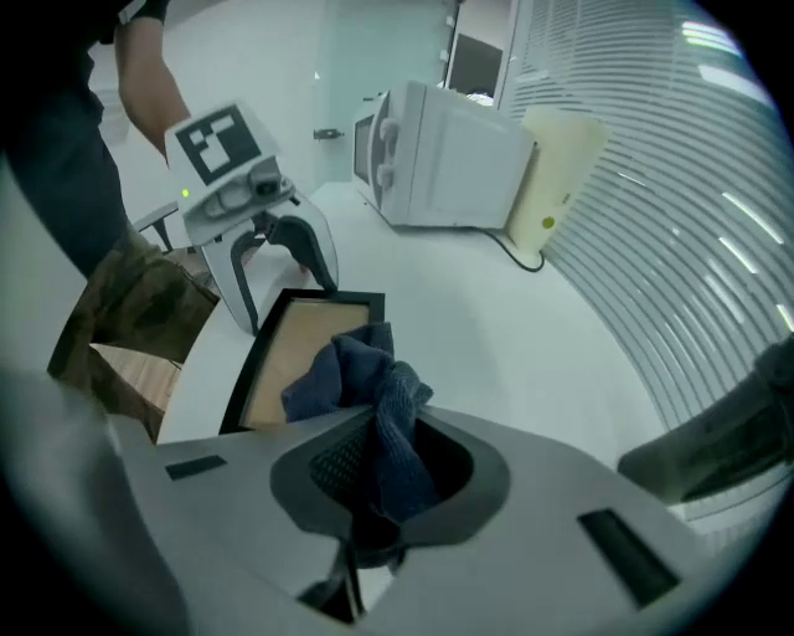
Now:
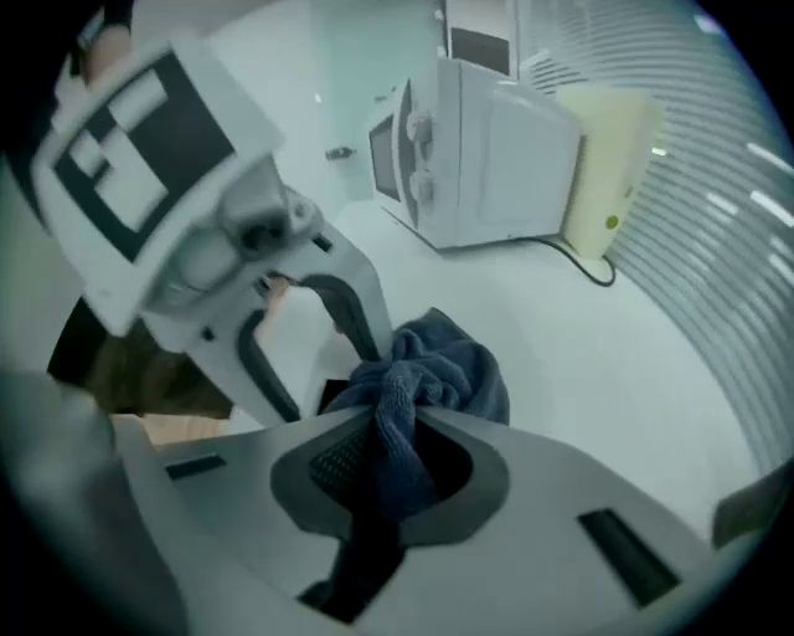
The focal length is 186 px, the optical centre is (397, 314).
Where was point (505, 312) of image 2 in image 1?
[435, 276]
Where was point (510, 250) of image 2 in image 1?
[456, 236]
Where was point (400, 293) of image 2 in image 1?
[357, 256]
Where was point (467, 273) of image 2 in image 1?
[413, 248]
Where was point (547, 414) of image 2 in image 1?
[452, 340]
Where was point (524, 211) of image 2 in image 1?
[469, 205]
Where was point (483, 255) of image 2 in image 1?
[431, 237]
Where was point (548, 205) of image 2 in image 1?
[493, 203]
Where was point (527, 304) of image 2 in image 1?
[455, 273]
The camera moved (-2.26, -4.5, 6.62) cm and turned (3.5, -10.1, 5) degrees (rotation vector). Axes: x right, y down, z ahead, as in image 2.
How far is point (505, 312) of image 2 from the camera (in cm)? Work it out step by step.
Same point in image 1: (435, 276)
Lens distortion: too large to triangulate
Depth ≈ 19.3 cm
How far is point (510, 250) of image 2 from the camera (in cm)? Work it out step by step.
Same point in image 1: (456, 236)
Lens distortion: too large to triangulate
Depth ≈ 29.0 cm
